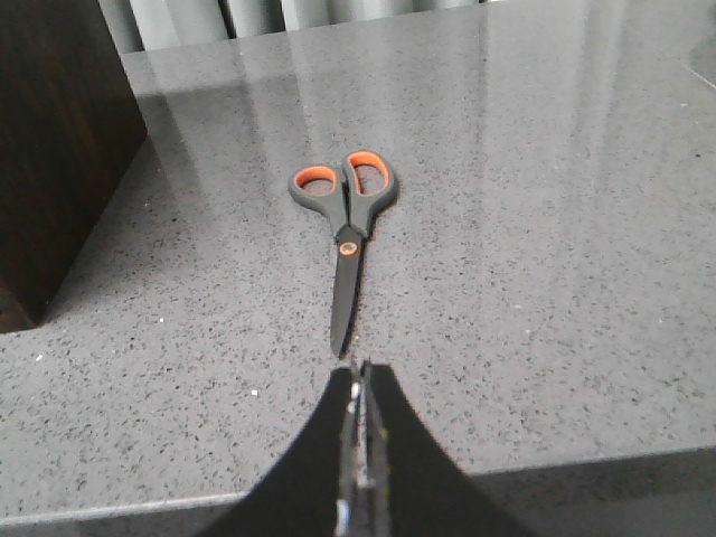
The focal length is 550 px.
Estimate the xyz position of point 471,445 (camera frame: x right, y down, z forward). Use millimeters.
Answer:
(47, 81, 237)

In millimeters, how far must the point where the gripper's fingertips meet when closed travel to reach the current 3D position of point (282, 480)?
46

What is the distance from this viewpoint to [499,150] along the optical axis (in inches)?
16.78

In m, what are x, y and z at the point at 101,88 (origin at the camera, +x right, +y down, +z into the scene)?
(-0.204, -0.132, 0.433)

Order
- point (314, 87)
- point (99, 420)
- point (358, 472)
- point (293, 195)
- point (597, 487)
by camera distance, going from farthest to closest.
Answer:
1. point (314, 87)
2. point (293, 195)
3. point (99, 420)
4. point (597, 487)
5. point (358, 472)

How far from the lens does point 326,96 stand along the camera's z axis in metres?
0.546

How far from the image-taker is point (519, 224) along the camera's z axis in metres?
0.352

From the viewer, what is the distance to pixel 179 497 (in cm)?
23.4

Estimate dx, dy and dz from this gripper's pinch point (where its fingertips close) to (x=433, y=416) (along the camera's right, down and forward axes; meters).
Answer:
(0.032, 0.041, 0.133)

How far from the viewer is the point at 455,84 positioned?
0.534 m

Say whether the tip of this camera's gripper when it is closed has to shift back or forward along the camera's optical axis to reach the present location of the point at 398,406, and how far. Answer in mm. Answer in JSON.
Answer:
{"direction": "back", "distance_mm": 24}

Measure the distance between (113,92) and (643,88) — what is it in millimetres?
448

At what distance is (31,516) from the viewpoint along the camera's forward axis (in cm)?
23.5

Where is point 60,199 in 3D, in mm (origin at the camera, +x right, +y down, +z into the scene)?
(-197, -37, 362)

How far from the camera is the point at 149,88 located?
616mm

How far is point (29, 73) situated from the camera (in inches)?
13.45

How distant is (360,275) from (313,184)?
0.386 feet

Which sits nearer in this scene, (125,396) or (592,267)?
(125,396)

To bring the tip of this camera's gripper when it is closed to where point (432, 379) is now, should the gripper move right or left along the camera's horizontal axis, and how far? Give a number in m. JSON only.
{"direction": "right", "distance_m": 0.033}

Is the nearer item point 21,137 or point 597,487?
point 597,487

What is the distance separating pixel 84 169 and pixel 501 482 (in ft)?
1.122

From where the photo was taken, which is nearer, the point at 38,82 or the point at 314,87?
the point at 38,82

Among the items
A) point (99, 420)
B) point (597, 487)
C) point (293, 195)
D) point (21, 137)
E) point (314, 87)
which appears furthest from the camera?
point (314, 87)

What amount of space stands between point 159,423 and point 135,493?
3.4cm

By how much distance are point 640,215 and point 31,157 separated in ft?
1.235

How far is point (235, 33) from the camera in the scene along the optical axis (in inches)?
28.71

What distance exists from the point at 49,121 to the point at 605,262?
0.356 m
